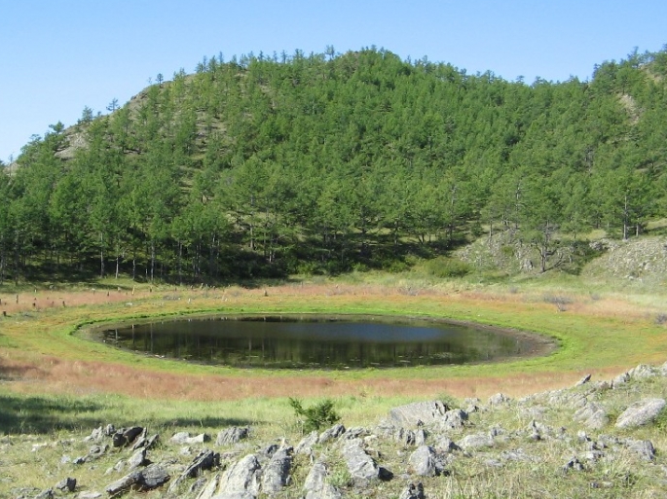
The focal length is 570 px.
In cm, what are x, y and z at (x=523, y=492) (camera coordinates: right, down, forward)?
(300, 386, 917)

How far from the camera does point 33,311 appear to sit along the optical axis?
64.8 meters

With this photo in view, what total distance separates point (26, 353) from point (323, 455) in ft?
122

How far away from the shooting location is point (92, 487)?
38.0 feet

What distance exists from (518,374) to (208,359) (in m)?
23.8

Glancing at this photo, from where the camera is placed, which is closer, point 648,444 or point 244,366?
point 648,444

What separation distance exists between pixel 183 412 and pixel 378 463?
15.2 m

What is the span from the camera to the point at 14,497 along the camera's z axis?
36.3 feet

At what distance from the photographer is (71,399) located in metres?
26.1

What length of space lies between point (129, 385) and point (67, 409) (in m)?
8.50

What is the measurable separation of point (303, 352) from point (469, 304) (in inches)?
1405

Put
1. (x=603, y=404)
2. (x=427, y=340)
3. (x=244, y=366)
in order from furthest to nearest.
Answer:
1. (x=427, y=340)
2. (x=244, y=366)
3. (x=603, y=404)

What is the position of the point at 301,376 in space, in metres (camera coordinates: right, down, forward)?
(-2.23, 8.80, 39.14)

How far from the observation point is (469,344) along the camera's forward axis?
176ft

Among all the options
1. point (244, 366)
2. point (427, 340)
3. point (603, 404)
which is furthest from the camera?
point (427, 340)

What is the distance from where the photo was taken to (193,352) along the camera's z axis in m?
48.9

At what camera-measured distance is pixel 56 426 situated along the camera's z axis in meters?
19.8

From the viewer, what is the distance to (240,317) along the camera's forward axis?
230ft

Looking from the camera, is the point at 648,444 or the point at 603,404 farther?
the point at 603,404

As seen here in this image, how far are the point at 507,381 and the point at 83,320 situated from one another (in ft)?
157

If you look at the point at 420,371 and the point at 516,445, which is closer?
the point at 516,445

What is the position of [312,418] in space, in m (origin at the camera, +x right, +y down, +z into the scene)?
(-0.68, 5.34, 17.87)

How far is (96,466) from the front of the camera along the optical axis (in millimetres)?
13221
